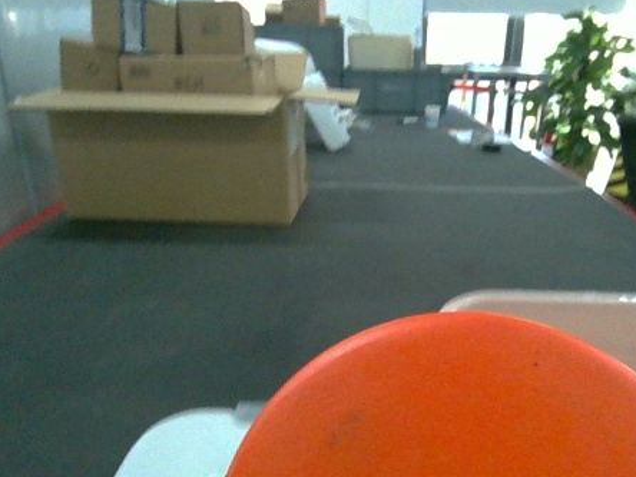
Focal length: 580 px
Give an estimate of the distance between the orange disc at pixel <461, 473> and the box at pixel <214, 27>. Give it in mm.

Approximately 1179 millimetres

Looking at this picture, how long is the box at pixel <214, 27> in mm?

Approximately 141 millimetres

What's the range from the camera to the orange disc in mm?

Approximately 66 millimetres

